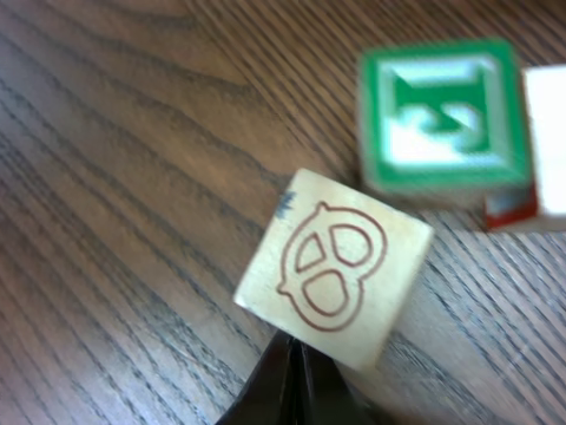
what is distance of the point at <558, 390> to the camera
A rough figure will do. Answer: 9 centimeters
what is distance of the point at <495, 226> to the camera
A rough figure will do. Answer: 9 centimeters
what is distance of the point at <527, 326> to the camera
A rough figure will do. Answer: 9 centimeters
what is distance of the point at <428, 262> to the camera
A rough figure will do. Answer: 10 centimeters
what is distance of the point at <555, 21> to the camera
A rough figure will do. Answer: 10 centimeters
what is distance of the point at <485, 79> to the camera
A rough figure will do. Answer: 7 centimeters
